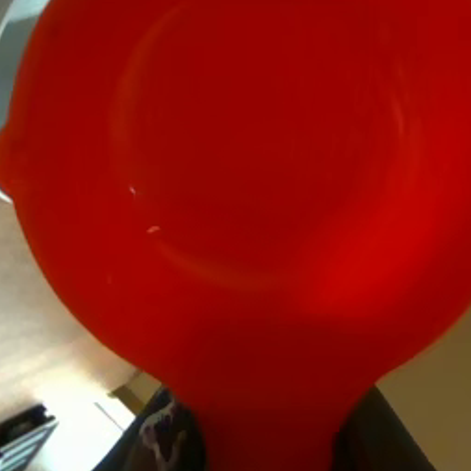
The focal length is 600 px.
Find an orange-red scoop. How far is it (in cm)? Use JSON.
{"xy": [269, 154], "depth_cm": 8.6}
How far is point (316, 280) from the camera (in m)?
0.087
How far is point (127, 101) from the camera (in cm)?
8.5
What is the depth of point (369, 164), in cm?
8.6
